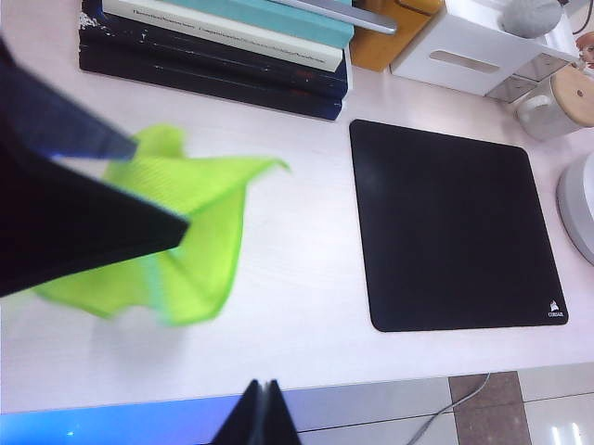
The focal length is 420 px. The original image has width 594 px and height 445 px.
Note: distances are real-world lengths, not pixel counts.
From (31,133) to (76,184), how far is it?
0.089m

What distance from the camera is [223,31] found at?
1.440 ft

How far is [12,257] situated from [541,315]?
2.010 ft

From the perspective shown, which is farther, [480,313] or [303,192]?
[480,313]

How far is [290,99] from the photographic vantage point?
499mm

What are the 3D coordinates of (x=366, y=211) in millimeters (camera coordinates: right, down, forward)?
(77, -11, 512)

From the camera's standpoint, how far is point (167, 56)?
0.437 meters

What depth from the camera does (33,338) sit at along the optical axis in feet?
1.132

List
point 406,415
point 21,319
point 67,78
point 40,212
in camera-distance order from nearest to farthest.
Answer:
1. point 40,212
2. point 21,319
3. point 67,78
4. point 406,415

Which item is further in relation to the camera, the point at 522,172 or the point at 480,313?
the point at 522,172

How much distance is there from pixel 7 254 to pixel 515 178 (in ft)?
2.164

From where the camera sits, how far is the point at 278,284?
44.2cm

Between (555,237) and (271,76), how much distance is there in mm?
477

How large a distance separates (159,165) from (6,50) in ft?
0.258

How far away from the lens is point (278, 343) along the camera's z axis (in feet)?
1.385

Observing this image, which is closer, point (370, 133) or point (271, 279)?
point (271, 279)

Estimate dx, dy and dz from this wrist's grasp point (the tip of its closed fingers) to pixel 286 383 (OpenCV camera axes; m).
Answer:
(-0.007, 0.121, 0.317)

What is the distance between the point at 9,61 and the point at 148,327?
0.265 metres

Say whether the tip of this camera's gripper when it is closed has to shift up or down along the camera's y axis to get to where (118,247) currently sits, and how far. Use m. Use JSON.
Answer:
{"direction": "up", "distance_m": 0.029}

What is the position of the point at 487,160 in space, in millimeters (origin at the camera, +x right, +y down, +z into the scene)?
(273, -89, 624)

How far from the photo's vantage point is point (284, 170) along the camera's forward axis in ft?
1.604

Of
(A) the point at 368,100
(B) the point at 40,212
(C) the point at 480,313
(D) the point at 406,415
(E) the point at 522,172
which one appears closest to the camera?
(B) the point at 40,212

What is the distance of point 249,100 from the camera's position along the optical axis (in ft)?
1.613

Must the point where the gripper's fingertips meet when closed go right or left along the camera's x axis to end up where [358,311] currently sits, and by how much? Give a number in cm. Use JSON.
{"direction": "right", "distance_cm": 7.1}

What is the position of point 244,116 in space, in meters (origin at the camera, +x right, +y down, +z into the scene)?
(-0.067, -0.122, 0.491)

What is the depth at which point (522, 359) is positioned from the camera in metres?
0.534

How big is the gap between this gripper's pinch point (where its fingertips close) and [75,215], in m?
0.079
